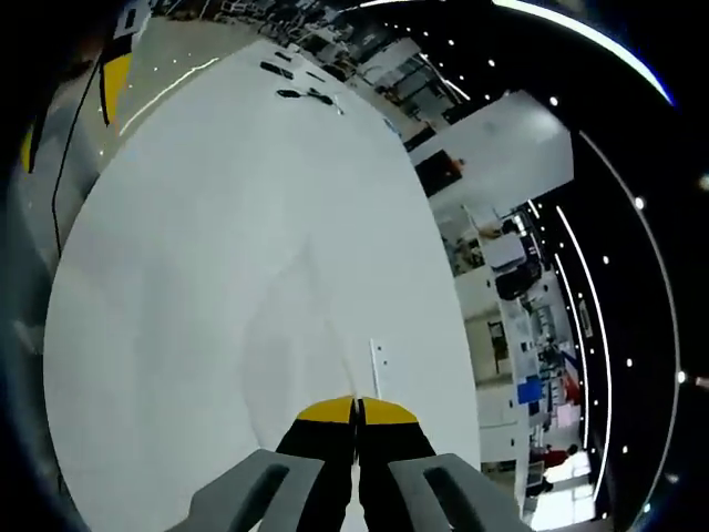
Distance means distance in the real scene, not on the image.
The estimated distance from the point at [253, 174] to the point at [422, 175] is 249.0cm.
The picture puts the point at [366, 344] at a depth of 46.2cm.
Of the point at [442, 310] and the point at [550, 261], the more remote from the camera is the point at [550, 261].
